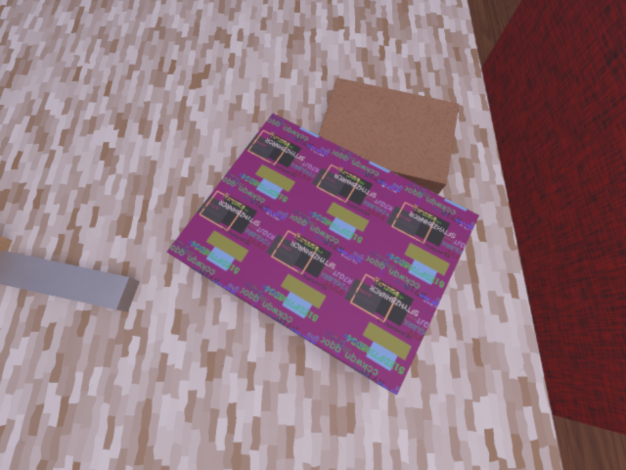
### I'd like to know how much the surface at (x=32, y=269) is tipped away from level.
0 deg

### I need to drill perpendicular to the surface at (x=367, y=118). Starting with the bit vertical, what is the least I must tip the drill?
0 deg

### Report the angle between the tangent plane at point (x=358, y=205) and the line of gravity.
90 deg

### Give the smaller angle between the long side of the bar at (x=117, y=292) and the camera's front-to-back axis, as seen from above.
78 deg

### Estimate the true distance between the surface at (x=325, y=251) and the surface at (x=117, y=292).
21.8 cm

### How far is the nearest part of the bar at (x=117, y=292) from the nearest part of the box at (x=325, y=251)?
6.1 cm

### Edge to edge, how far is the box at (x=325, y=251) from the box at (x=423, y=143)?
0.4 cm

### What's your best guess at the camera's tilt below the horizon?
71 deg

